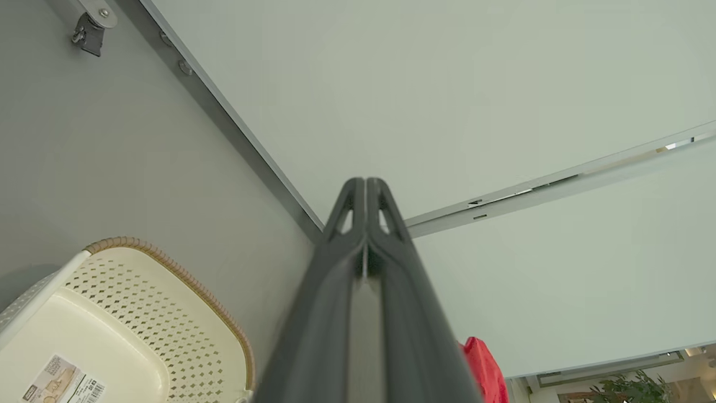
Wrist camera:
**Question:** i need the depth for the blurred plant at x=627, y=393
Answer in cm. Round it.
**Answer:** 353

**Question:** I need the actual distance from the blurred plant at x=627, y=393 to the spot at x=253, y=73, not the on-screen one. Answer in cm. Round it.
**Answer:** 458

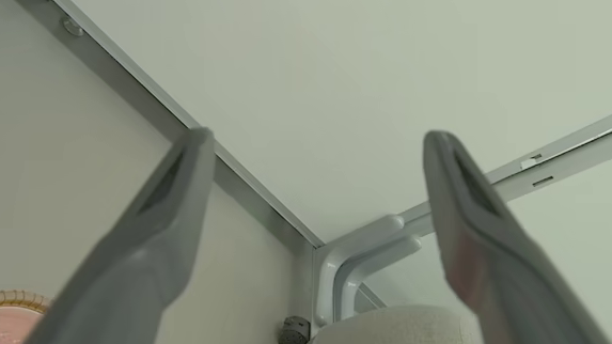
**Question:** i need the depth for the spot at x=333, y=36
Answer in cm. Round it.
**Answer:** 72

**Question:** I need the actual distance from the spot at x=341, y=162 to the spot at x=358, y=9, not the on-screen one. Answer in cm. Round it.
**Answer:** 28

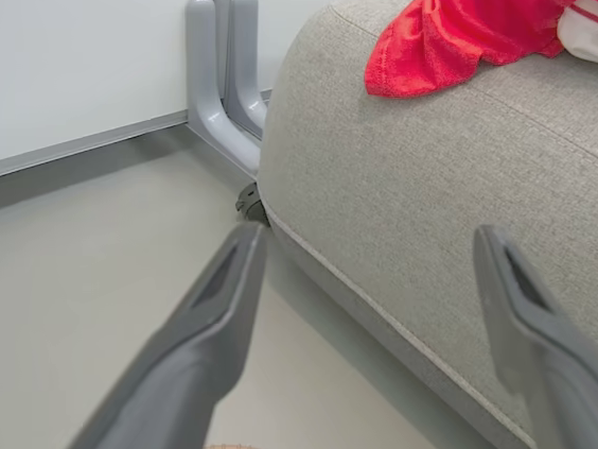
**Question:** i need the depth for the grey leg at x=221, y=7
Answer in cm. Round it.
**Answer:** 68

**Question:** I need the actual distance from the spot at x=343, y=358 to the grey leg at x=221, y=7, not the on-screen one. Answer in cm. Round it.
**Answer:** 47

